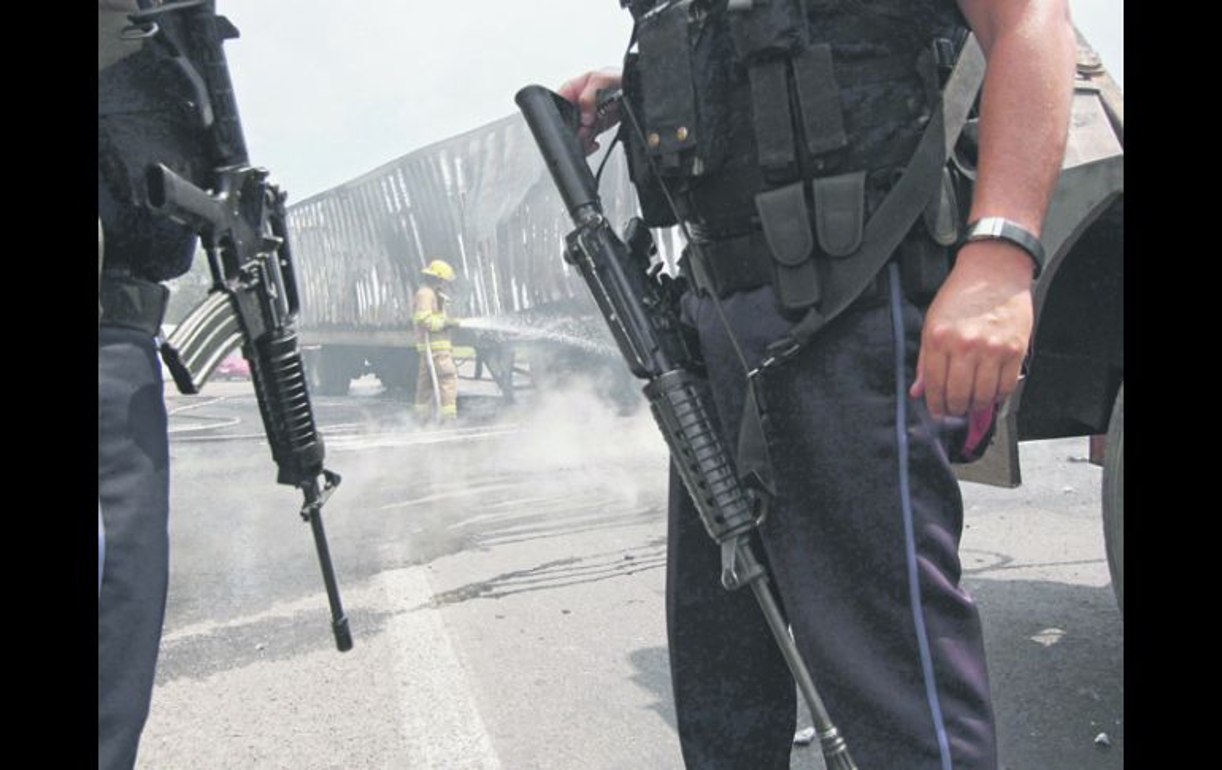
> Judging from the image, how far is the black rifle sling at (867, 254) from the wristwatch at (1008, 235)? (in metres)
About 0.115 m.
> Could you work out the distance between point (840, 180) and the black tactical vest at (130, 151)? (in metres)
About 0.685 m.
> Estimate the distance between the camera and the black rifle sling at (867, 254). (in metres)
About 1.070 m.
